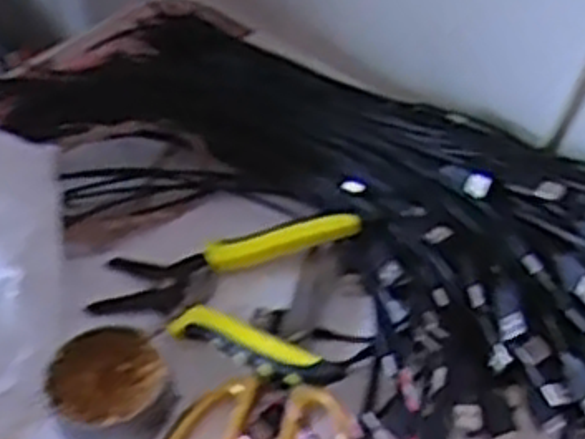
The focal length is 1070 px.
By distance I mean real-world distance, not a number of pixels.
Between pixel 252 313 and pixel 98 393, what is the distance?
3.66 inches

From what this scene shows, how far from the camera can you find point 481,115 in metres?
0.67

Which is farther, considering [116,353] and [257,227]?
[257,227]

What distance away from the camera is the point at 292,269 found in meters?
0.61

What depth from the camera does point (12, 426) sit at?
0.56 metres

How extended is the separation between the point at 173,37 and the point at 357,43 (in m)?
0.13

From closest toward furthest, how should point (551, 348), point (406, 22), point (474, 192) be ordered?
point (551, 348)
point (474, 192)
point (406, 22)

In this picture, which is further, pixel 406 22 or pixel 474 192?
pixel 406 22

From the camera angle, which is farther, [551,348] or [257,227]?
[257,227]

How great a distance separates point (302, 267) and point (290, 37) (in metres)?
0.23

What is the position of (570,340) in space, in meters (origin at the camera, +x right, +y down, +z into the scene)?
(0.138, 0.060, 0.530)

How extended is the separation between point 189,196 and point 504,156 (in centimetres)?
18.9

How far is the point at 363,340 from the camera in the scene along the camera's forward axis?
57.4 centimetres

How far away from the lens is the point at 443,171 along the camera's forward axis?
2.024ft

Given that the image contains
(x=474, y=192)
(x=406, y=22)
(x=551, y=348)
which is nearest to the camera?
(x=551, y=348)

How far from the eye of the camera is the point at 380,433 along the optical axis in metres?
0.48

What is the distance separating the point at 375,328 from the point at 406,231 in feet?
0.20

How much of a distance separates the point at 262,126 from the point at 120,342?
0.17 meters

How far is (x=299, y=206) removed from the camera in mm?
635

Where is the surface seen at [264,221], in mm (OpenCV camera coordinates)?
(-17, 1, 637)

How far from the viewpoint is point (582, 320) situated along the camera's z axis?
1.741ft

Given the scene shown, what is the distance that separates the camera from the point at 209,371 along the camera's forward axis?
563 millimetres

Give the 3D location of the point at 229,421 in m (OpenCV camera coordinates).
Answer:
(-0.031, 0.100, 0.541)
